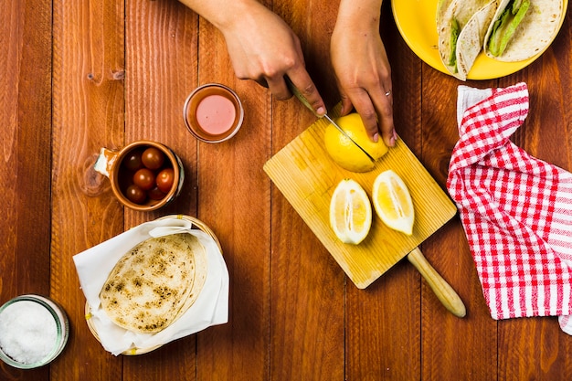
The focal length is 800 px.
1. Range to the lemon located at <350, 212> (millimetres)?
1036mm
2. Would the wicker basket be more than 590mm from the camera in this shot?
Yes
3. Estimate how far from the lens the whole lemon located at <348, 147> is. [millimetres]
1013mm
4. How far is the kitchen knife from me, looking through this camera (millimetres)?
1021mm
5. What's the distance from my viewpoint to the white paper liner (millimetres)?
1006mm
